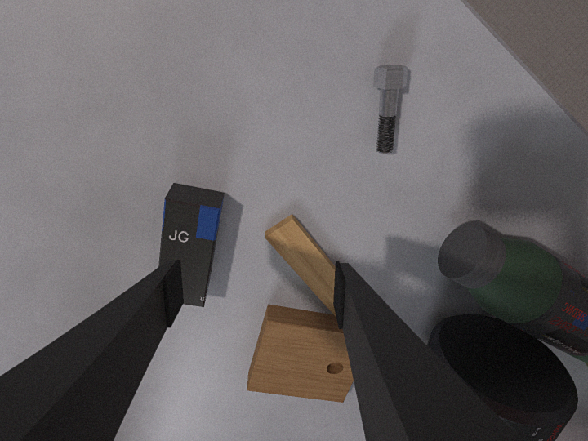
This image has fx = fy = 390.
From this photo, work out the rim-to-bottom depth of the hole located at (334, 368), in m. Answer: 0.007m.
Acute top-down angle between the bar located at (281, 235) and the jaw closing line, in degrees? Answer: 53 degrees.
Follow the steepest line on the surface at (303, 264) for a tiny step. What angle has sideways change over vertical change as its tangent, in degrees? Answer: 90 degrees.
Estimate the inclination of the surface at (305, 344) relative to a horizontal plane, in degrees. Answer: 0 degrees.
